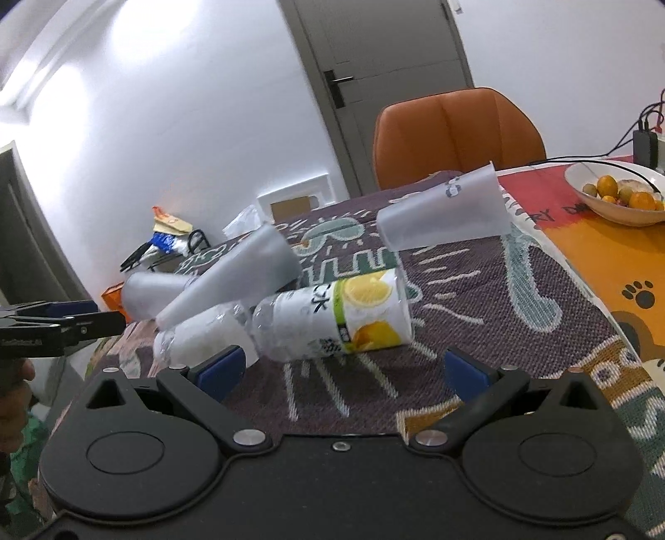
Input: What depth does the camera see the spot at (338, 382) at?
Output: About 243 mm
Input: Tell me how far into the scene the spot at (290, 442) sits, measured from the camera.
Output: About 56 mm
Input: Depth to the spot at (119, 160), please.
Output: About 1642 mm
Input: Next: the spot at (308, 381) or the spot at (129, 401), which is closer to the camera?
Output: The spot at (129, 401)
